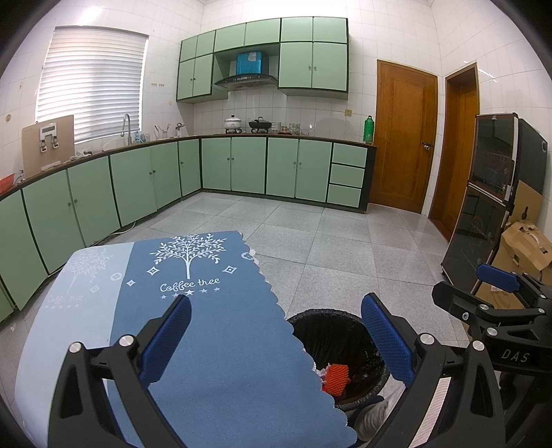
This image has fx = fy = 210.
Input: Tell me if the grey tiled floor at 327,241 is farther away than the point at 148,101. Reply YES or NO.
Output: NO
Input: Range to the blue cloth at 213,327, in millimetres? Digits only.
Output: 319
Input: From this vantage point, how far off is the black bin at 340,322, in millimetres? Digits only.
Output: 607
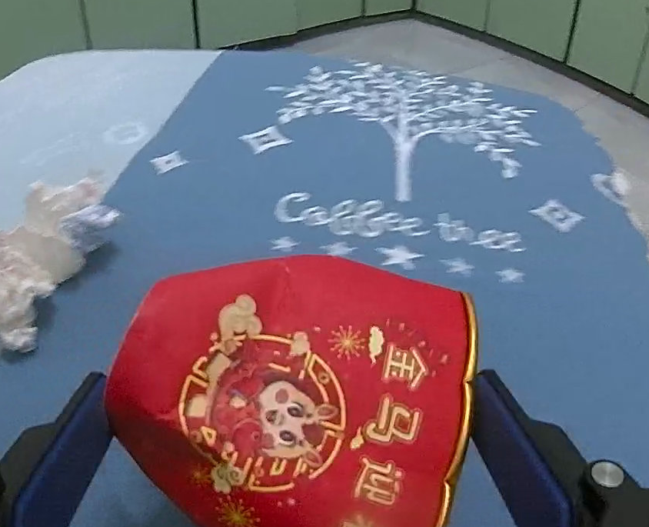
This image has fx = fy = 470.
Input: Tell me if the red paper cup at 307,427 is farther away than the point at 477,480. Reply YES or NO.
Output: NO
Input: Range to the crumpled white tissue at 34,265, in millimetres? Digits only.
Output: 181
Input: From this vantage point, how far off is the point at 435,408, in millimetres? Digits only.
Output: 103
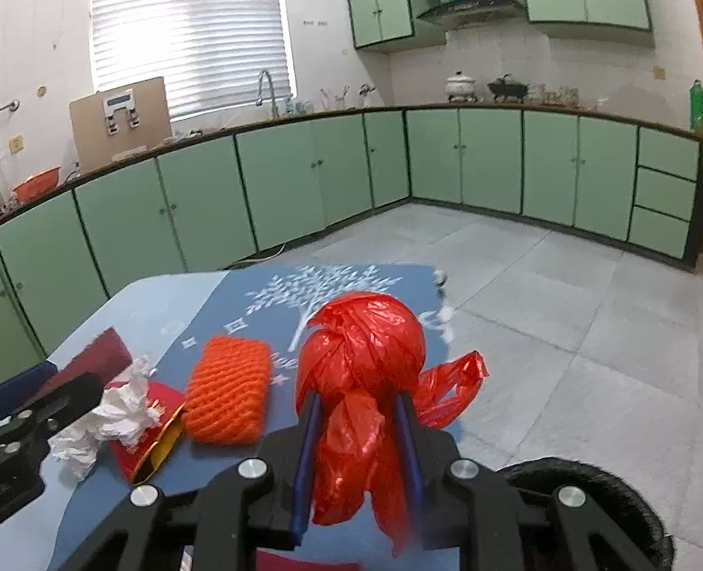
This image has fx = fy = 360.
Input: Tell me if the knotted red plastic bag at 363,354 is farther away than the red packet at 153,441. Reply YES or NO.
Output: NO
Input: Range to the point at 327,28, in millimetres? Digits only.
Output: 2338
Input: From this vantage point, how far off is the point at 597,347, in millimetres? Digits only.
Output: 990
